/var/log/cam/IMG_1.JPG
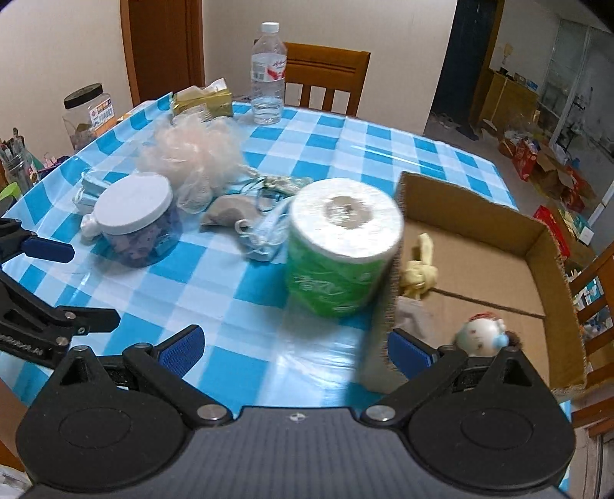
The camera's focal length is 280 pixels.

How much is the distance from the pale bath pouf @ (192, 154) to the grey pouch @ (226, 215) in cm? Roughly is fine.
9 cm
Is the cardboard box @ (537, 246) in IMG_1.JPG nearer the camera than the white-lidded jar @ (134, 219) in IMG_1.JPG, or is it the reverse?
the white-lidded jar
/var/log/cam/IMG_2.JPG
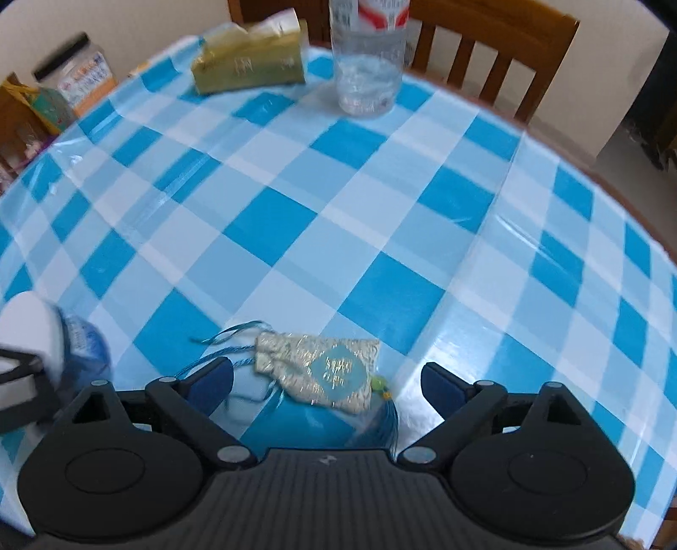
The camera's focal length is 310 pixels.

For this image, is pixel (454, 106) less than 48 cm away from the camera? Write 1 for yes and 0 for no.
1
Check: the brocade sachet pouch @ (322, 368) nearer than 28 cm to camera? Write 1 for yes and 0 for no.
1
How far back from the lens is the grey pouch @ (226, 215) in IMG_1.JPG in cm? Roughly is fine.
34 cm
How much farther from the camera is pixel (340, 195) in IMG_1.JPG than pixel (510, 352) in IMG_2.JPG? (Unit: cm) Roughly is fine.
6 cm
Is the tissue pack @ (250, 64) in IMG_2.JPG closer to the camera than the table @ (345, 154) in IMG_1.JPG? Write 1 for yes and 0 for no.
1
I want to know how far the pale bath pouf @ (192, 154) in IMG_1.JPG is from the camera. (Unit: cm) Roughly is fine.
31 cm
